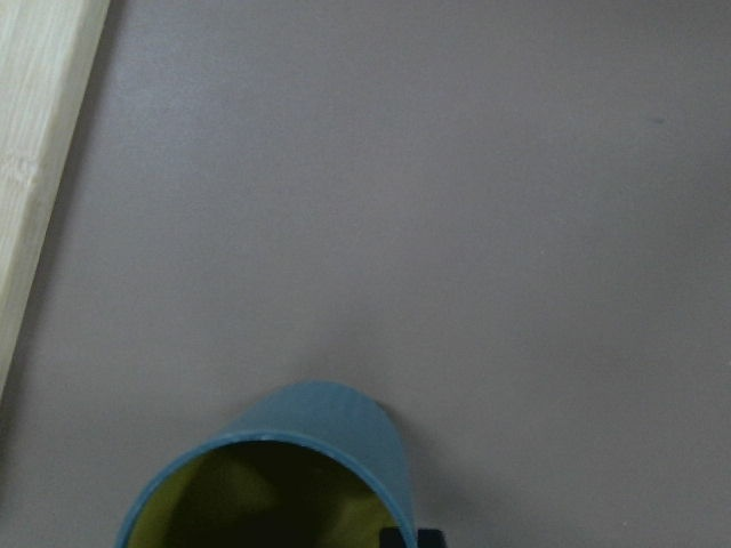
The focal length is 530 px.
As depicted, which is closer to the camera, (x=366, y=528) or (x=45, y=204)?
(x=366, y=528)

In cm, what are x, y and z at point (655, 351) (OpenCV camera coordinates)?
(13.0, 3.6, 23.8)

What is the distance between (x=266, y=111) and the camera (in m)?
0.253

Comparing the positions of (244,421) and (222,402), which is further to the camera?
(222,402)

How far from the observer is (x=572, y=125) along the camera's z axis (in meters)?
0.244

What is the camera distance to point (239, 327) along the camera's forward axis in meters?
0.251

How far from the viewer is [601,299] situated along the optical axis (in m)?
0.241

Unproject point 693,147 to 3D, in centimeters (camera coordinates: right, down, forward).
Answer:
(14.9, -5.7, 24.0)

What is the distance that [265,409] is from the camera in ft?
0.635

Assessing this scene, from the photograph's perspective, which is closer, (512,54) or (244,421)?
(244,421)

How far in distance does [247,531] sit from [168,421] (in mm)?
73

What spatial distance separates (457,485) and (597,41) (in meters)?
0.215

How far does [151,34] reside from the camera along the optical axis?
0.846ft

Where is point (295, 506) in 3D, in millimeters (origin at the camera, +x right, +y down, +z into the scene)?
(-31, 102, 229)

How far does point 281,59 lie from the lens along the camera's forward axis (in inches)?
9.99

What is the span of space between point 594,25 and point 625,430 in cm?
18.7

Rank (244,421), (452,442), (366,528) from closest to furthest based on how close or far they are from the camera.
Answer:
(244,421) < (366,528) < (452,442)

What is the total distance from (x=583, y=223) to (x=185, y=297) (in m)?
0.189

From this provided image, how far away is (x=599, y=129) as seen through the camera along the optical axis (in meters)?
0.243

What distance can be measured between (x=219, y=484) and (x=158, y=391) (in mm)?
70

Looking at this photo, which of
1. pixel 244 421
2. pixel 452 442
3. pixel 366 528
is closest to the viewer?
pixel 244 421

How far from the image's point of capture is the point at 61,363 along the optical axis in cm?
25.5

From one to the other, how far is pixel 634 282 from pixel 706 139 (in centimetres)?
7.3
